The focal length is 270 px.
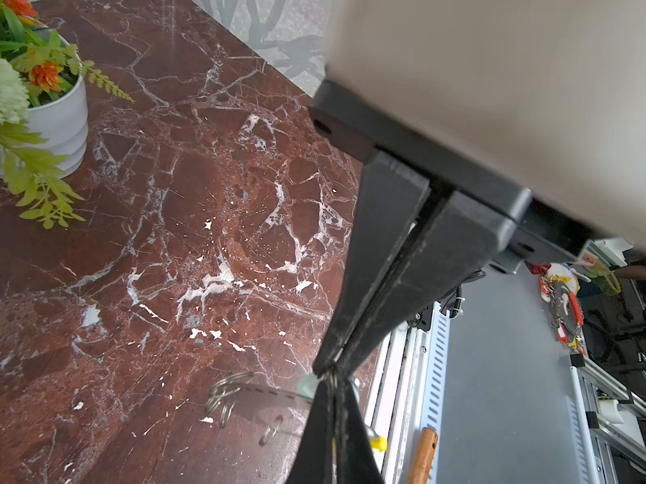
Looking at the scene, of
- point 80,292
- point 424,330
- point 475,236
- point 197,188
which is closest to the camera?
point 475,236

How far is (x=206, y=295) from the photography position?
35.0cm

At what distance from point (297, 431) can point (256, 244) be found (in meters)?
0.234

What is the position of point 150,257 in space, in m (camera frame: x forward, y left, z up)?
(0.343, 0.210, -0.018)

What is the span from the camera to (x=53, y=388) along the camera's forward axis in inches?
10.28

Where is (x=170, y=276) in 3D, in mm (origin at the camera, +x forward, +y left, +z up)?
(343, 186, -40)

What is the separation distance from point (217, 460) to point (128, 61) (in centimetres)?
55.3

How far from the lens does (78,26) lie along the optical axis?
1.451 feet

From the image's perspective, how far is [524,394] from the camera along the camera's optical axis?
512 millimetres

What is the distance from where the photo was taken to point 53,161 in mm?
237

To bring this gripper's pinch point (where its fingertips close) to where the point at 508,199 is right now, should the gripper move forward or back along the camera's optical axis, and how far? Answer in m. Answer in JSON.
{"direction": "back", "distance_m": 0.023}

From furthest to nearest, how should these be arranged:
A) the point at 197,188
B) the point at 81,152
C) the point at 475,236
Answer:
the point at 197,188, the point at 81,152, the point at 475,236

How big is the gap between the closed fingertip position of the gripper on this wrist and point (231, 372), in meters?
0.272

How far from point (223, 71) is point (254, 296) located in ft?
1.410

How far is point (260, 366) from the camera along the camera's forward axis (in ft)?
1.119

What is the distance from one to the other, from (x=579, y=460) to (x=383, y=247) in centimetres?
75.2

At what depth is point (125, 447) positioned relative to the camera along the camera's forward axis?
26.3cm

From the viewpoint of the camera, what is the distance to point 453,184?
0.074m

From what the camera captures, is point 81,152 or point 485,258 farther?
point 81,152

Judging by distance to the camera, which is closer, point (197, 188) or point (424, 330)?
point (197, 188)

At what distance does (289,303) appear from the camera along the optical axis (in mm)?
393

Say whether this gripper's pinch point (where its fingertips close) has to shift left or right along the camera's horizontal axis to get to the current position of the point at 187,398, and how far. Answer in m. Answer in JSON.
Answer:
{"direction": "left", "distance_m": 0.147}

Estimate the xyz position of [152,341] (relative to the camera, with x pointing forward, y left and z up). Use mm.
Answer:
(307, 186, -102)

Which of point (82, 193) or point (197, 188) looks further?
point (197, 188)

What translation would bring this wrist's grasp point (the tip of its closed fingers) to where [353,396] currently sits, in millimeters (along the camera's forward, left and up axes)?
(-12, -6, 6)

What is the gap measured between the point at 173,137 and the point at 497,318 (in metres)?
0.695

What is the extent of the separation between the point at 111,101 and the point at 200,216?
0.687ft
